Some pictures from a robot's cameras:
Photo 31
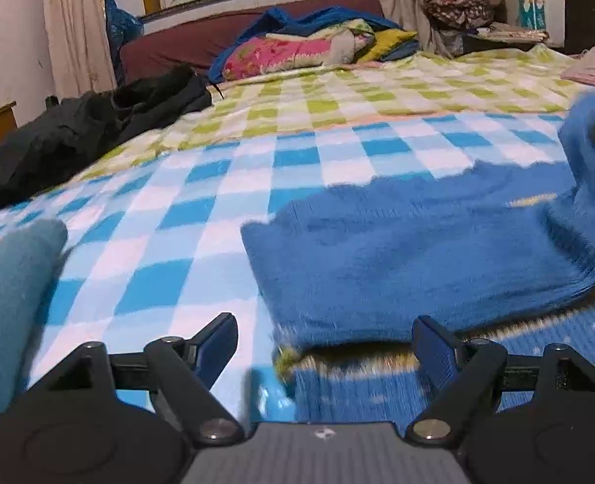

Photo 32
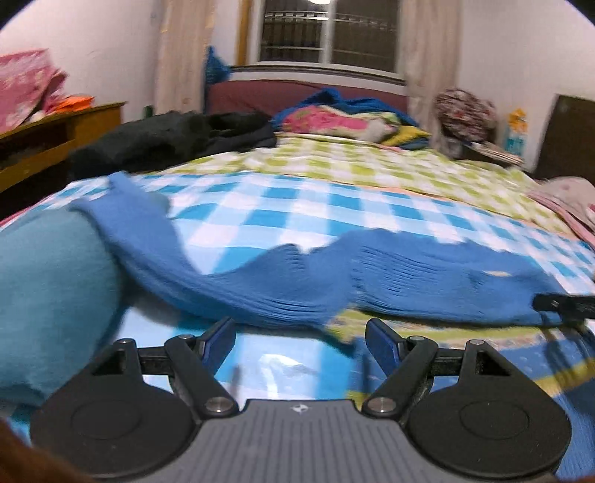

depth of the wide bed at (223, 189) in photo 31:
387 millimetres
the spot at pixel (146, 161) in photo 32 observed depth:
607 millimetres
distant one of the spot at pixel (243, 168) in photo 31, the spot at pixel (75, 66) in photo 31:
the spot at pixel (75, 66) in photo 31
